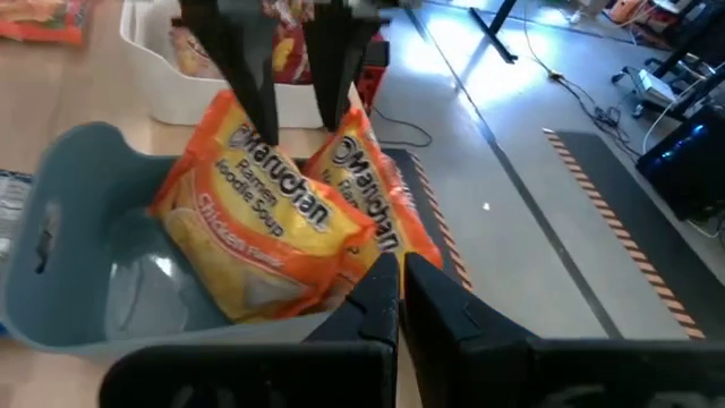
From where the picture was taken, point (616,260) is about 175 cm away.
The real-world distance between point (18,92) and point (8,348) is approximately 23 cm.
The distance from the camera to point (403,17) comes out to 273 cm.
Point (138,94) sits 35 cm from the camera.
